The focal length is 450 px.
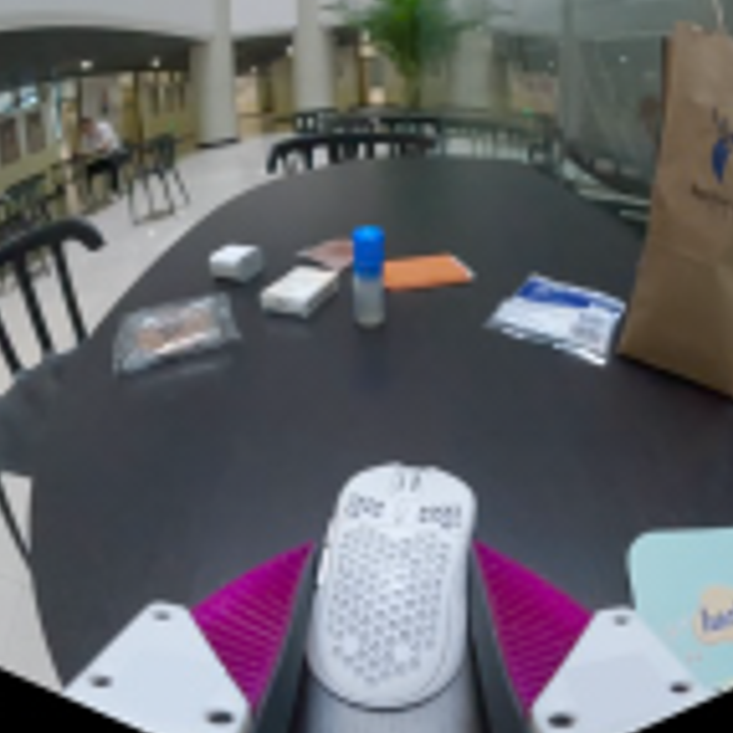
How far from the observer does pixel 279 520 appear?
8.80 inches

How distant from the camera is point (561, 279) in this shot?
46.0cm

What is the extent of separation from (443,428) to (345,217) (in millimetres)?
472

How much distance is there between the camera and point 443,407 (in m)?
0.292

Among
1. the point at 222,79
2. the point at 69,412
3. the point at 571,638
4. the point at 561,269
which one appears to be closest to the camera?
the point at 571,638

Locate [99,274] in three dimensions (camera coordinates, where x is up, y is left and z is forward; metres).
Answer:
(0.692, 1.953, 2.811)

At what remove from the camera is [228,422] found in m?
0.288

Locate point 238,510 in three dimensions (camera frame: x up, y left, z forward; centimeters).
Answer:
(-7.7, 7.1, 22.9)

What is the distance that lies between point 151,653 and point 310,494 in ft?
0.528

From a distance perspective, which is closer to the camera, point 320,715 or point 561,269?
point 320,715

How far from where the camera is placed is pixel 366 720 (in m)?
0.141

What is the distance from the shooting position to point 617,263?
1.657 feet

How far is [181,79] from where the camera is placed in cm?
600.8

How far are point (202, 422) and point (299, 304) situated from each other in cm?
15.2

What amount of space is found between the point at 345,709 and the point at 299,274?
38.4 centimetres

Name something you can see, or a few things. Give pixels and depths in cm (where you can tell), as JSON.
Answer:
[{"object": "brown paper bag", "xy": [725, 228], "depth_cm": 22.3}, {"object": "mouse", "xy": [392, 586]}, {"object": "blue-capped bottle", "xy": [371, 279], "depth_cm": 36.3}]

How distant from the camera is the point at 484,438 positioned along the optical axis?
267 mm

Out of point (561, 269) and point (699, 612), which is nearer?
point (699, 612)
